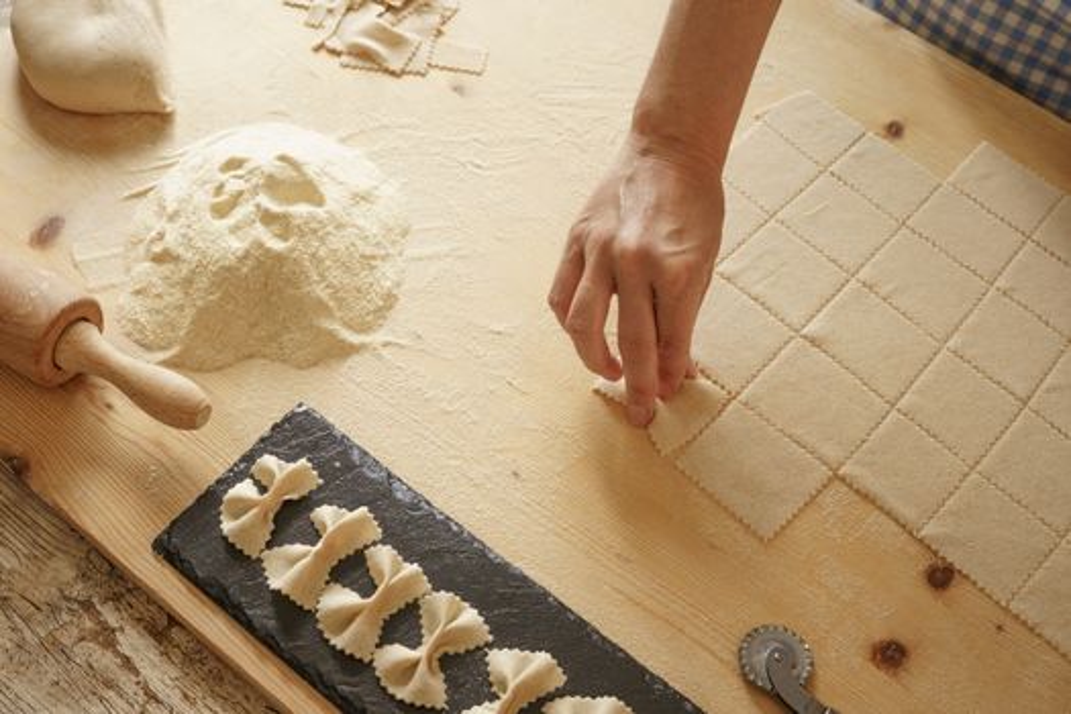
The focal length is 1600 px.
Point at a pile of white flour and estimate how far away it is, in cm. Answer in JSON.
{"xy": [264, 251], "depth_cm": 86.3}
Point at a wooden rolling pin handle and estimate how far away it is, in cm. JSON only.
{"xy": [133, 378], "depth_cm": 81.3}
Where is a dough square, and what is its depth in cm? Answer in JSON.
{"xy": [753, 470], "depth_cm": 85.1}
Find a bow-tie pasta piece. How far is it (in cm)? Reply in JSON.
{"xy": [321, 555], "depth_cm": 79.6}
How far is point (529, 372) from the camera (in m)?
0.881
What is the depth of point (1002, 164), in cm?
97.8
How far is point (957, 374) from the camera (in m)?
0.890
